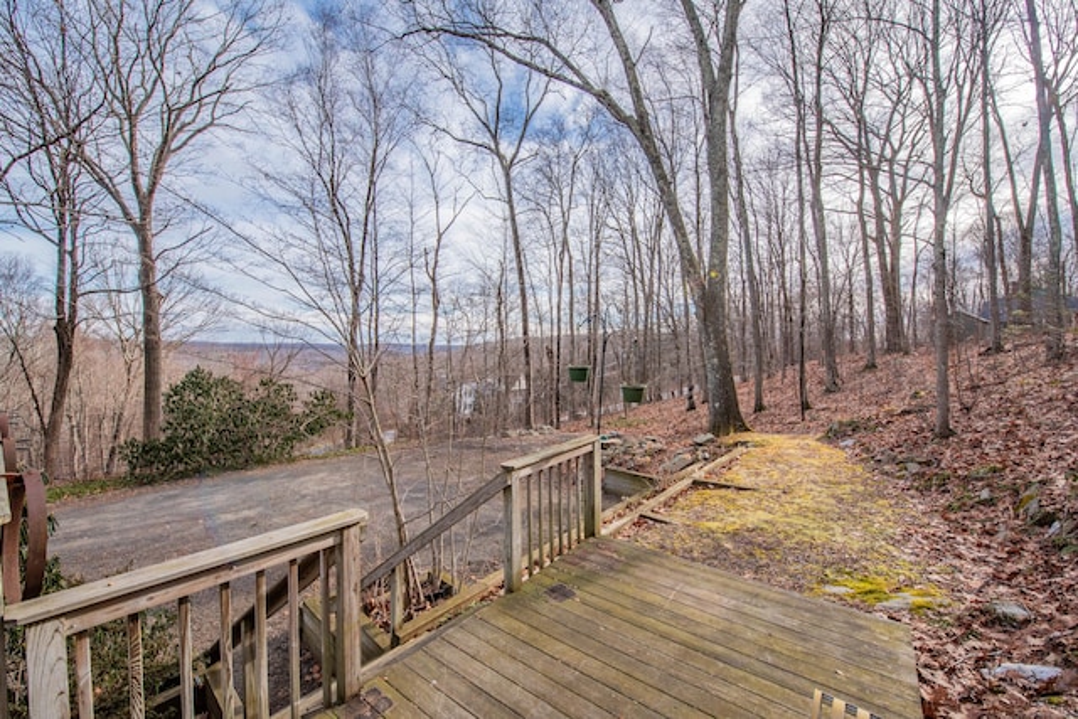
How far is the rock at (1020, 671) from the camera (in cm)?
205.9
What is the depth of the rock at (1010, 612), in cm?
249.7
